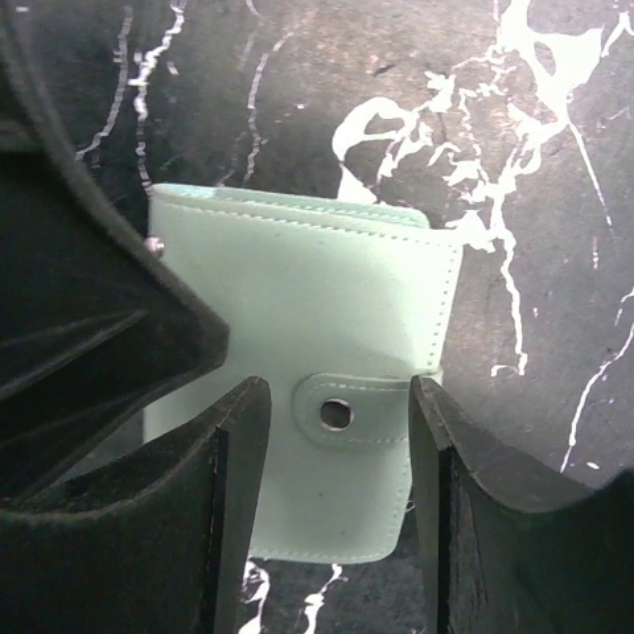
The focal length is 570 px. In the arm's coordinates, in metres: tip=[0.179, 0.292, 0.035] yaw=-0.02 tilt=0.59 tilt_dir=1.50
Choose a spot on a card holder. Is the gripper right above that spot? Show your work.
Card holder: at (324, 276)
Where the gripper would land: (335, 383)
Offset right in the picture ≈ -0.002 m
Offset up in the picture ≈ 0.029 m
Picture right, in the arm's axes = (cos(yaw), sin(yaw)) = (cos(-0.02), sin(-0.02)) = (1.000, -0.020)
Picture up, in the arm's axes = (-sin(yaw), cos(yaw)) = (0.020, 1.000)
Move = offset right × picture right + offset up × picture up = -0.002 × (1.000, -0.020) + 0.029 × (0.020, 1.000) = (-0.001, 0.029) m
Target = tip + move = (0.179, 0.292) + (-0.001, 0.029) = (0.178, 0.321) m
Distance to move = √((-0.001)² + 0.029²) = 0.029 m
Lined up (within 0.02 m)? 0.029 ≥ 0.02, so no
